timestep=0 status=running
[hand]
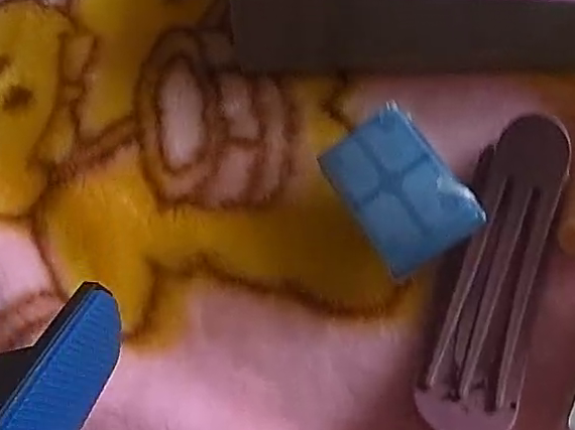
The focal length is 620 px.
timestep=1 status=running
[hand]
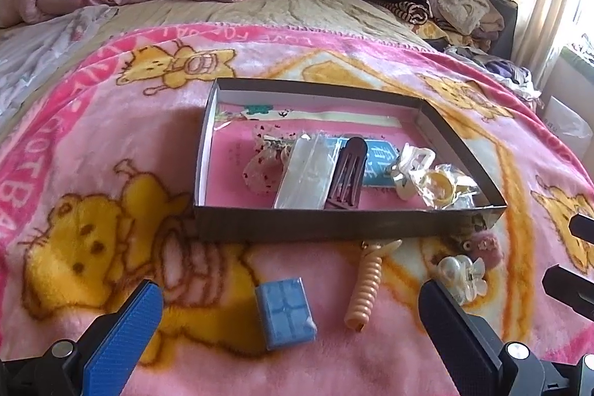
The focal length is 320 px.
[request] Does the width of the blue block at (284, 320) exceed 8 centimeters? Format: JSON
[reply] {"result": false}
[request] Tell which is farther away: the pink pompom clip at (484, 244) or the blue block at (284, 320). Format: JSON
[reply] {"result": "pink pompom clip"}
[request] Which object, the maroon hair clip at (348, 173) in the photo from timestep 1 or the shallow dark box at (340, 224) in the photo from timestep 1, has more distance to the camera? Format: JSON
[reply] {"result": "maroon hair clip"}
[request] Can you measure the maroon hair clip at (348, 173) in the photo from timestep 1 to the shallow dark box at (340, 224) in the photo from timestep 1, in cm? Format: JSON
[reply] {"result_cm": 8.1}
